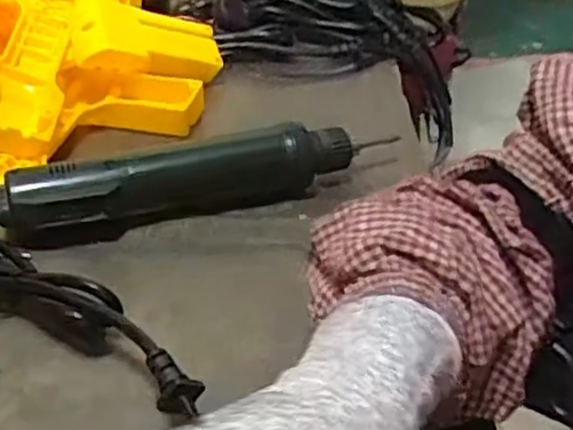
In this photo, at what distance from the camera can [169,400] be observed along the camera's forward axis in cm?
30.9

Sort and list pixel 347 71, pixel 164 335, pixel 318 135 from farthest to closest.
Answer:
pixel 347 71
pixel 318 135
pixel 164 335

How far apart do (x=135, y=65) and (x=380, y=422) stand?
385mm

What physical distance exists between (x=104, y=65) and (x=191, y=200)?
15.2 cm

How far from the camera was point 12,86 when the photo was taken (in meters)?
0.502

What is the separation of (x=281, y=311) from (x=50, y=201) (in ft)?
0.471

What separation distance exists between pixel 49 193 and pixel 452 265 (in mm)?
235

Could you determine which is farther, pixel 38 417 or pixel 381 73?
pixel 381 73

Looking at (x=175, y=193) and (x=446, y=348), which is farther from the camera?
(x=175, y=193)

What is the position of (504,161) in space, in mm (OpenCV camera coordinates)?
(103, -25, 371)

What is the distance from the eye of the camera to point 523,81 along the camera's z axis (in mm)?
2074

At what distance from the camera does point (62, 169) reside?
0.425 metres

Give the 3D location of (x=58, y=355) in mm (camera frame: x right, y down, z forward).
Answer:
(-112, 69, 361)

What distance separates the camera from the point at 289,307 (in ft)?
1.287

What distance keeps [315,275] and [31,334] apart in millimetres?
151

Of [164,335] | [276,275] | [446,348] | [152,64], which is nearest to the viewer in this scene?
[446,348]

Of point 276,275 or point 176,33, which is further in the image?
point 176,33

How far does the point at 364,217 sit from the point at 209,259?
0.142 meters

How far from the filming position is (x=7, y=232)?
0.422 meters

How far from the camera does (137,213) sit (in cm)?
43.8

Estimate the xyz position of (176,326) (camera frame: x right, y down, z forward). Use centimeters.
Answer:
(-5.6, 5.7, 37.9)

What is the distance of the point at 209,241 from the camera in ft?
1.431

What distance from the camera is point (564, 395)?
0.332 m
